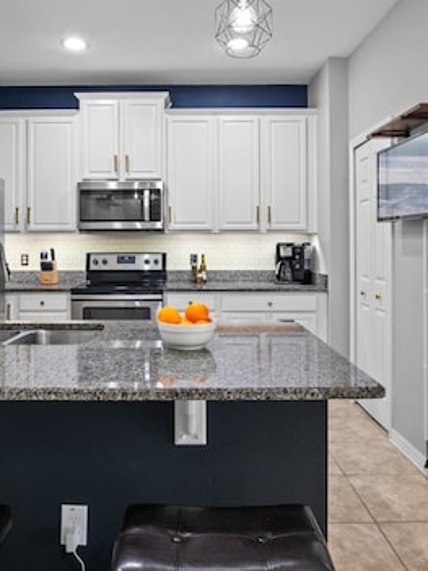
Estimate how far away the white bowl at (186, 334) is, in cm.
165.8
